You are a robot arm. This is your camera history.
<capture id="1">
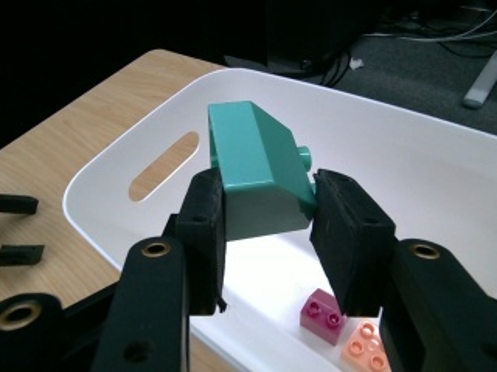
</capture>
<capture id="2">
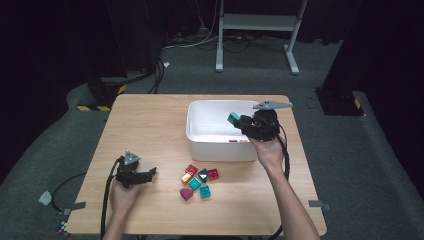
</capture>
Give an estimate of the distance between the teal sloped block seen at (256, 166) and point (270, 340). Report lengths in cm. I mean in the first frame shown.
About 22.4 cm.
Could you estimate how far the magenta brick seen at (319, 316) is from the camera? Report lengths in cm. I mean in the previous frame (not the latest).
About 25.2 cm.
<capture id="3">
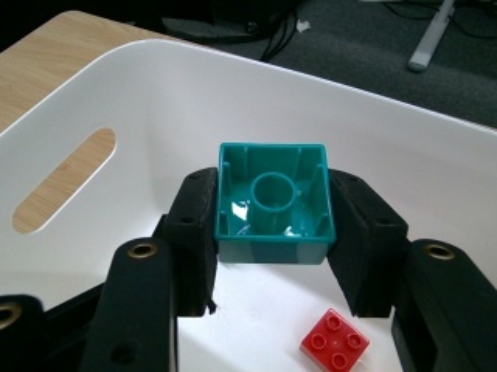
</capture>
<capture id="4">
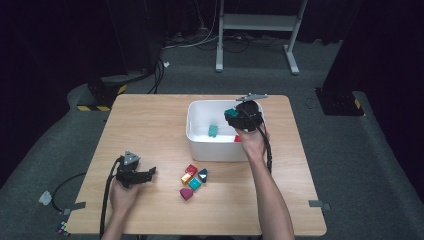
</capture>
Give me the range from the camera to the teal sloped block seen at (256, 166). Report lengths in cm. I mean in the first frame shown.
About 9.6 cm.
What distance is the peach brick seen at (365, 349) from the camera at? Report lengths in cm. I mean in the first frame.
About 24.2 cm.
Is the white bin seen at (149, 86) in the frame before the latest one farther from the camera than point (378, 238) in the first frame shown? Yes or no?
Yes.
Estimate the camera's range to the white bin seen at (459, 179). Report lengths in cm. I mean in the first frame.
About 22.3 cm.
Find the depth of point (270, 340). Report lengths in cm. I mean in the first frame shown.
About 27.6 cm.
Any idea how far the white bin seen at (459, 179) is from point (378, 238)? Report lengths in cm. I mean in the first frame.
About 18.6 cm.
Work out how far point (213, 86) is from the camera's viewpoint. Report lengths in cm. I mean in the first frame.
About 28.9 cm.
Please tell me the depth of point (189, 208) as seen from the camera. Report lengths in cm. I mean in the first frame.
About 7.9 cm.
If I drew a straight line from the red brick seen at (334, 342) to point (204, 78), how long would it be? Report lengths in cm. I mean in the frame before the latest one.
About 18.8 cm.
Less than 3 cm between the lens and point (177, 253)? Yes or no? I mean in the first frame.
No.
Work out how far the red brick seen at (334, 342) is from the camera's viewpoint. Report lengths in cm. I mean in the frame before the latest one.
About 21.7 cm.
